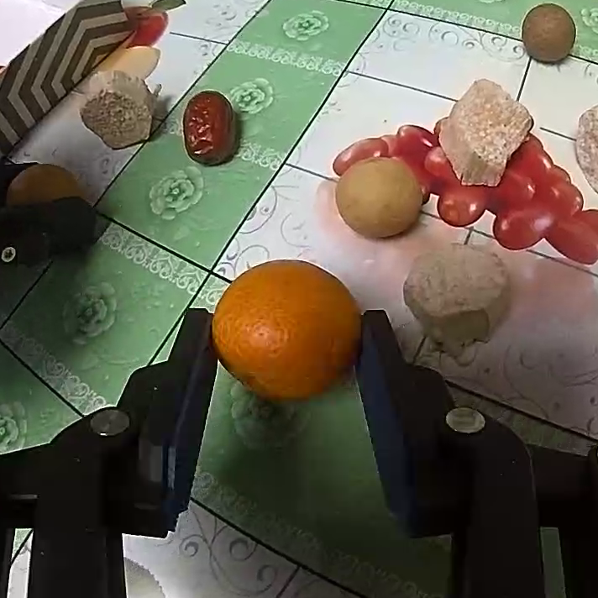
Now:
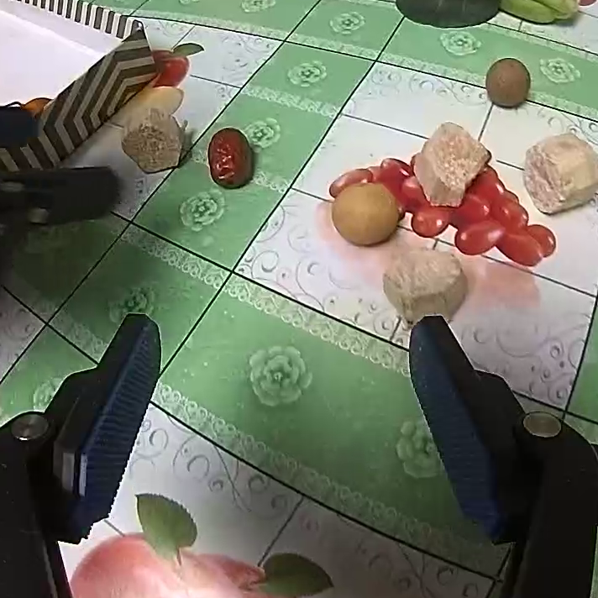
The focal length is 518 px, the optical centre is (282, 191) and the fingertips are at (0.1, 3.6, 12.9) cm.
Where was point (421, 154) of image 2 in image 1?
[448, 119]
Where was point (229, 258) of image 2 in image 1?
[207, 254]
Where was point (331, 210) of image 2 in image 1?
[335, 192]
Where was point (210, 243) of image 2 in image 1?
[184, 236]
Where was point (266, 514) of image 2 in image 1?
[252, 587]
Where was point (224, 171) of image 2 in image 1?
[201, 144]
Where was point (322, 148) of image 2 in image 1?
[323, 113]
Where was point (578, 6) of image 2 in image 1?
out of view
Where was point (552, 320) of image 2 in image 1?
out of view
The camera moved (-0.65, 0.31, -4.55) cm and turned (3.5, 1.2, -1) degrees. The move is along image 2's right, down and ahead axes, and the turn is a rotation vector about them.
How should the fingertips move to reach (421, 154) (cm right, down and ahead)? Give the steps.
In image 1: (448, 119)
Lens distortion: too large to triangulate
Depth ≈ 20.9 cm
Right of the camera = (x - centre x) * depth / focal length = (421 - 282) * 20.9 / 518 = 5.6 cm
Down from the camera = (y - centre y) * depth / focal length = (154 - 191) * 20.9 / 518 = -1.5 cm
Offset = (right, down, depth) - fingertips = (5.6, -1.5, 20.9) - (0.1, 3.6, 12.9) = (5.5, -5.1, 8.0) cm
If I closed now, would that point be between the fingertips? no
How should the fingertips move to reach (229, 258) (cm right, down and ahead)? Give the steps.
In image 1: (207, 254)
Lens distortion: small
Corrected for the turn = (207, 254) rotated by (-3.5, -1.2, 1) degrees = (194, 285)
Disparity in x = 194 - 229 = -35 px
Pixels from centre = 194 - 282 = -88 px
Depth = (focal length * move right - pixels from centre * move ahead) / disparity = (518 * (-0.65) - (-88) * (-4.55)) / (-35) = (-336.7 - 400.4) / (-35) = -737.1 / (-35) = 21.1 cm
Right of the camera = (x - centre x) * depth / focal length = (229 - 282) * 21.1 / 518 = -2.2 cm
Down from the camera = (y - centre y) * depth / focal length = (258 - 191) * 21.1 / 518 = 2.7 cm
Offset = (right, down, depth) - fingertips = (-2.2, 2.7, 21.1) - (0.1, 3.6, 12.9) = (-2.3, -0.9, 8.2) cm
If I closed now, would that point be between the fingertips? no
